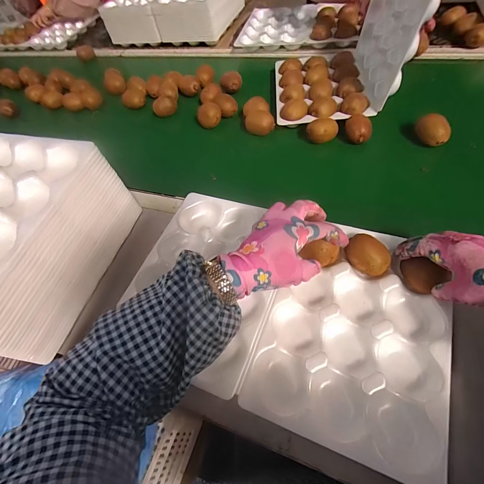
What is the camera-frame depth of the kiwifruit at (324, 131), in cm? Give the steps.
Edges: (305, 131), (338, 131)
Physical size across the line of sight ≈ 7.2 cm
Size in pixels = 338 - 305 = 33 px
Focal length ≈ 290 px
Distance = focal length · physical size / size in pixels = 290 · 7.2 / 33 = 63.3 cm
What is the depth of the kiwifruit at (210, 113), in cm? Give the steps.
Edges: (209, 101), (209, 129)
Physical size across the line of sight ≈ 6.9 cm
Size in pixels = 129 - 101 = 28 px
Distance = focal length · physical size / size in pixels = 290 · 6.9 / 28 = 71.5 cm
